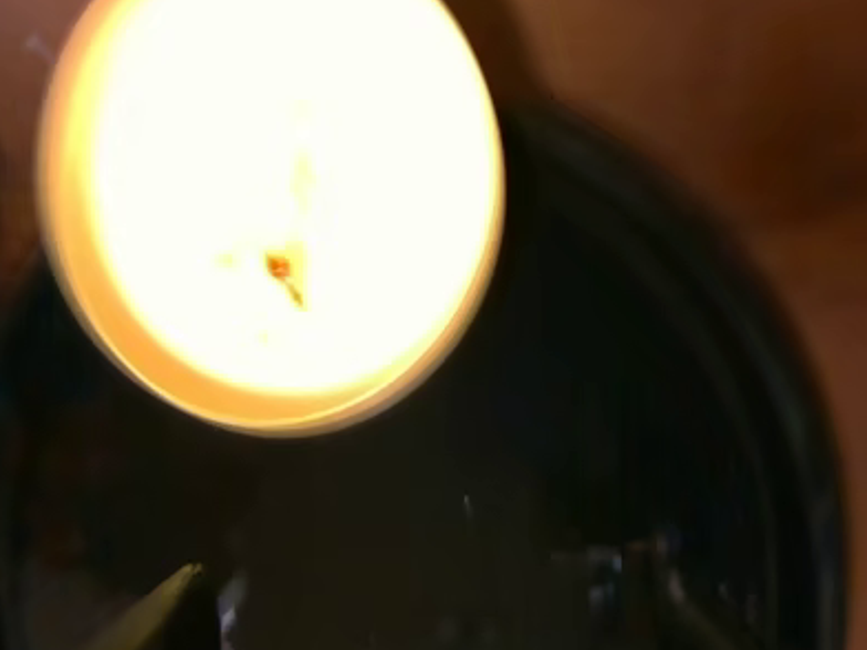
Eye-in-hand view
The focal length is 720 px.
The separation between the fingertips and the round tray located at (x=613, y=423) measures 174 mm.
